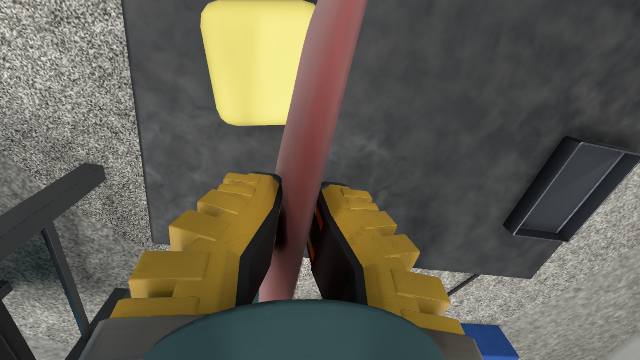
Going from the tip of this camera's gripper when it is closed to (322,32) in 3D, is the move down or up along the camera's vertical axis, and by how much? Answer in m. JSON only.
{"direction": "up", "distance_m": 0.064}

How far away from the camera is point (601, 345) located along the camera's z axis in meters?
2.755

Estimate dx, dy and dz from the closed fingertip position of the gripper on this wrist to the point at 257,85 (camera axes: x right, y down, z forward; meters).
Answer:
(-0.072, -0.144, 0.231)

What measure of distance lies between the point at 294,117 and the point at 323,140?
4.0 centimetres

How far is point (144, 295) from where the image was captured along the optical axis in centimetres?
6.1

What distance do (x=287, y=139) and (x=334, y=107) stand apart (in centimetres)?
5.4

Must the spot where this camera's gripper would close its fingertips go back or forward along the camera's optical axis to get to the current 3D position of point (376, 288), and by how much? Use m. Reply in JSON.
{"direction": "back", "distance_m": 0.045}

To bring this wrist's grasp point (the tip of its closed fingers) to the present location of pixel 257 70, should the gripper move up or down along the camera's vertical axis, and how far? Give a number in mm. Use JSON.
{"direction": "up", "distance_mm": 160}

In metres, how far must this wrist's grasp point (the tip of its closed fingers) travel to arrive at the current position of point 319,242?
0.019

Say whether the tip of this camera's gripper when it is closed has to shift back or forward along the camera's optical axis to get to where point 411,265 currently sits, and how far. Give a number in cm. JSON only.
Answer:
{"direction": "back", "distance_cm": 2.6}

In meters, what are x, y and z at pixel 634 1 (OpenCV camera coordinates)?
(0.466, -0.264, 0.387)

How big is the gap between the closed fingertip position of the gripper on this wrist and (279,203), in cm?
1.9

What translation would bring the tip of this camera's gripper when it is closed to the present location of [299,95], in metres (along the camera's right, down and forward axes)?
(0.003, -0.052, -0.012)

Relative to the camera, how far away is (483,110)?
0.453m

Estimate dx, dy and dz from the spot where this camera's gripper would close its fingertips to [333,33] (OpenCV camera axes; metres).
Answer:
(0.014, -0.056, -0.048)

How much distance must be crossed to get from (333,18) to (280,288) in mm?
99

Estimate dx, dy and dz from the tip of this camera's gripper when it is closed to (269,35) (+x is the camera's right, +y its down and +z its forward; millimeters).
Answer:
(-51, -195, 204)

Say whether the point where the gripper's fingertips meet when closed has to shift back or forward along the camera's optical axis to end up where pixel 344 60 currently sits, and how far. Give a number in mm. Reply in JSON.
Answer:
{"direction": "back", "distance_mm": 57}

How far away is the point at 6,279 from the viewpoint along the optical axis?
1668 millimetres

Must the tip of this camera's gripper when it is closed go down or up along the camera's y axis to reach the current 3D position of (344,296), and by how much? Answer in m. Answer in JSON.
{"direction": "down", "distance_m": 0.019}
